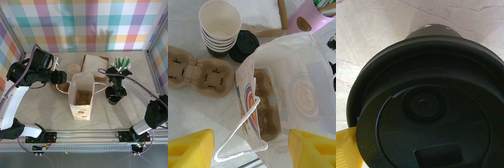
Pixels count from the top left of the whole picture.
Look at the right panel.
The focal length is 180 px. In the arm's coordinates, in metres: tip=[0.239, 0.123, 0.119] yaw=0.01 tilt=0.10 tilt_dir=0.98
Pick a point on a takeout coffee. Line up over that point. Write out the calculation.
Takeout coffee: at (434, 108)
Going straight down, the gripper lands at: (435, 135)
Error right in the picture ~ -0.001 m
Error up in the picture ~ 0.022 m
Picture right, in the arm's axes = (cos(yaw), sin(yaw)) = (cos(0.01), sin(0.01)) = (1.000, 0.010)
Picture up, in the arm's axes = (-sin(yaw), cos(yaw)) = (-0.010, 1.000)
Move = error right * picture right + error up * picture up = -0.001 * (1.000, 0.010) + 0.022 * (-0.010, 1.000) = (-0.001, 0.022) m
New position = tip + move = (0.239, 0.123) + (-0.001, 0.022) = (0.238, 0.145) m
Length of the move = sqrt((-0.001)**2 + 0.022**2) = 0.022 m
Lined up to begin with (within 0.02 m)? 0.022 >= 0.02, so no
